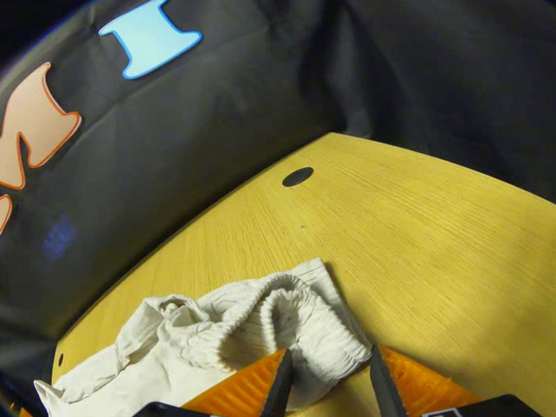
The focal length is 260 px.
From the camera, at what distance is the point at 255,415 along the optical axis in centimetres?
6.1

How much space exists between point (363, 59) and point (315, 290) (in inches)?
25.29

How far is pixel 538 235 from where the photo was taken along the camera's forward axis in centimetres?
11.8

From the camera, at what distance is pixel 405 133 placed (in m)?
0.626

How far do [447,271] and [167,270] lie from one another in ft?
1.290

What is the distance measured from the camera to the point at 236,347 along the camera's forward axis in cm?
13.9

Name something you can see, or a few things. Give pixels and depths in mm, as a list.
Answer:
- trousers (227, 335): 139 mm

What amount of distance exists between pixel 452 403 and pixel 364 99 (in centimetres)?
66.6

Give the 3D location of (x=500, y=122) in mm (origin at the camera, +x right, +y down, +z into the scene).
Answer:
(480, -258, 381)

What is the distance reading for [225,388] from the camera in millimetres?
81

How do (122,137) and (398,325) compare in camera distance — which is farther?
(122,137)

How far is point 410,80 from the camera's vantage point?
53.3 centimetres

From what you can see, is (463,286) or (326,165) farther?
(326,165)

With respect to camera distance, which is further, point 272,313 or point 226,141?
point 226,141

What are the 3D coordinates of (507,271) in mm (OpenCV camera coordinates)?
(154, 43, 115)

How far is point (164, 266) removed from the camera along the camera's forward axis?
1.323 feet

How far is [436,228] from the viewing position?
7.14 inches

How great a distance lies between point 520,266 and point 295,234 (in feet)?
0.735
